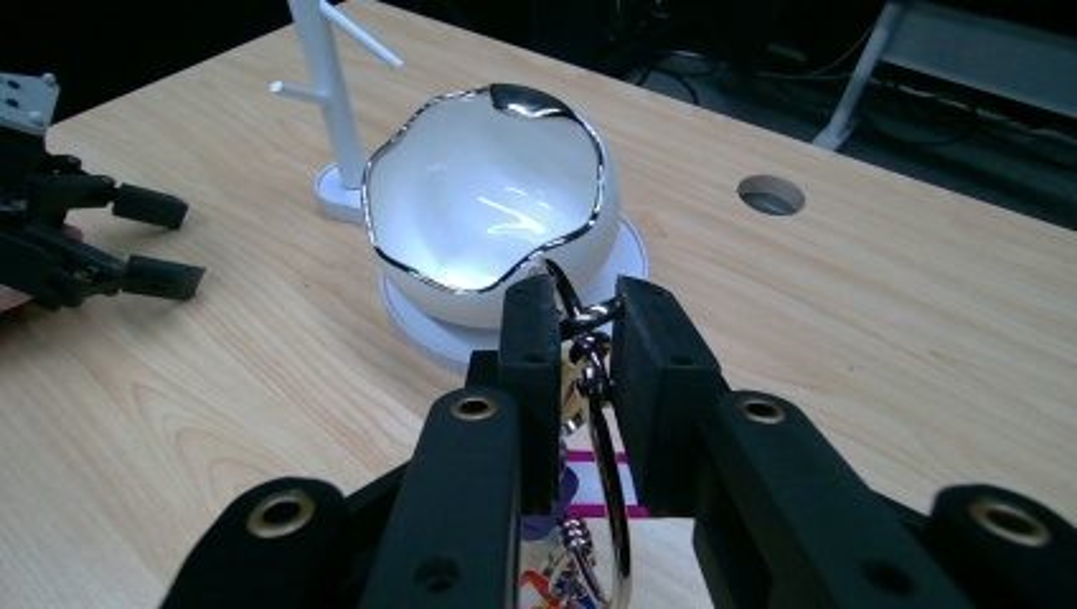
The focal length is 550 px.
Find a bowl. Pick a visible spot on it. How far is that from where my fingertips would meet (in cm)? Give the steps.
Where the fingertips would meet: pixel (581, 336), depth ≈ 11.2 cm
Bowl: pixel (488, 189), depth ≈ 27.9 cm
Ahead = object depth - fingertip depth = 27.9 - 11.2 = 16.7 cm
Right of the fingertips ≈ -3.3 cm
Down from the fingertips ≈ -6.5 cm
Distance = √(ahead² + right² + down²) = √(16.7² + (-3.3)² + (-6.5)²) = 18.2 cm
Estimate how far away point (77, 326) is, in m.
0.336
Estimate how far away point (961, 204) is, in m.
0.410
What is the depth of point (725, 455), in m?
0.068
